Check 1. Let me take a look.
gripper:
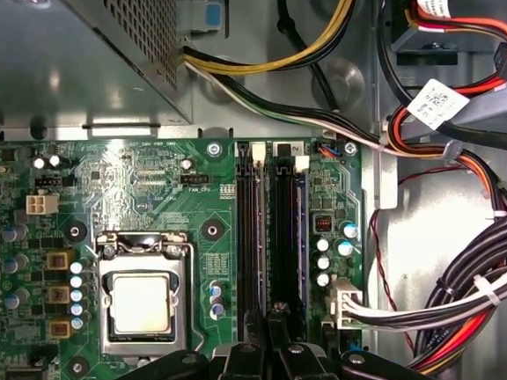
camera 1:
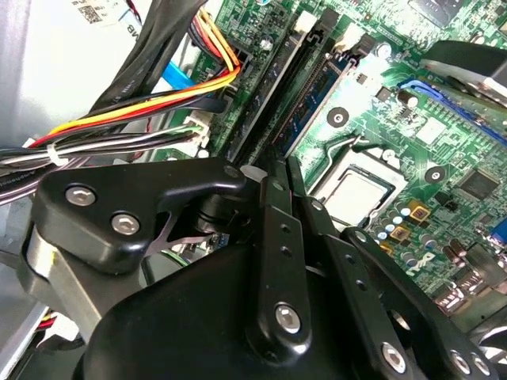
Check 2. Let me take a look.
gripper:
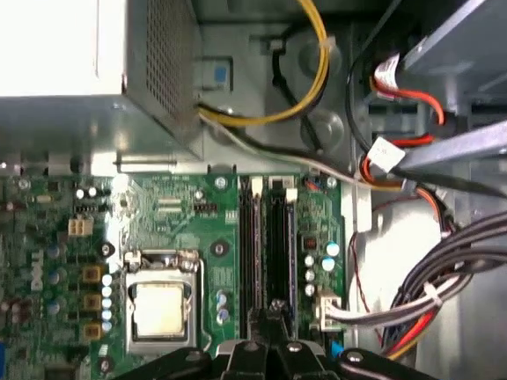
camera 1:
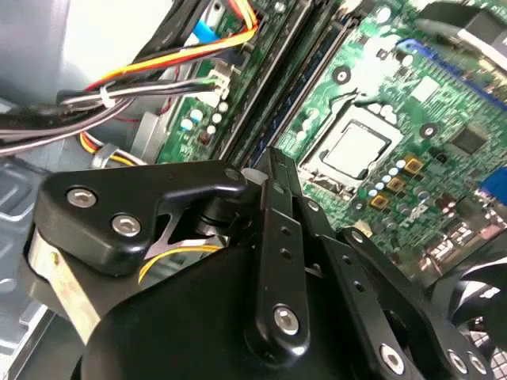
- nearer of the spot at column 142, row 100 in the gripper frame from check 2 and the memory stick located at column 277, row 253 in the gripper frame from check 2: The spot at column 142, row 100 in the gripper frame from check 2.
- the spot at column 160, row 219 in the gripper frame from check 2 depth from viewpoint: 229 mm.
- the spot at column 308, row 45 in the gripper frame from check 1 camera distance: 197 mm.
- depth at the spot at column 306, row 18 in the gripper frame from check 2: 239 mm.
